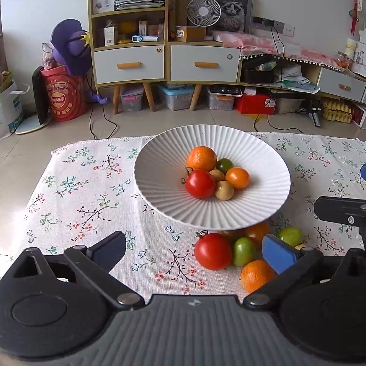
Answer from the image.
The round red tomato at pixel (200,184) has a width of 3.8 centimeters.
The estimated depth of the round red tomato at pixel (200,184) from the camera is 26.5 centimeters.
The ribbed white ceramic bowl at pixel (171,171) has a depth from the camera of 30.0 centimeters.
